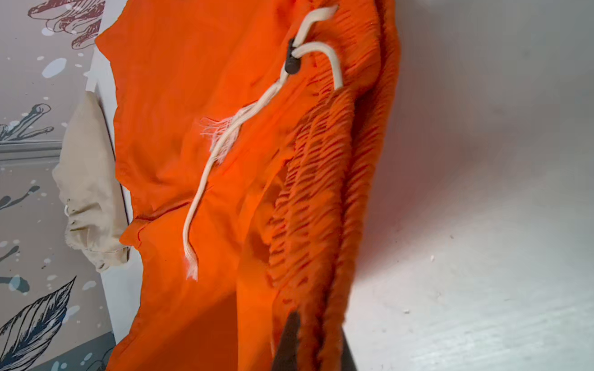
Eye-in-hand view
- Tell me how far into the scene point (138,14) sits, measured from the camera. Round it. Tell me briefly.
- Approximately 40 centimeters.
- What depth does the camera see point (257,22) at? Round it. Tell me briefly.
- Maybe 23 centimeters.
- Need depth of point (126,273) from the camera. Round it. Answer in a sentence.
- I'd say 60 centimeters.
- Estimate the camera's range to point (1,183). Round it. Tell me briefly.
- 76 centimeters, roughly.
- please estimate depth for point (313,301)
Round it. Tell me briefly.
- 9 centimeters or so.
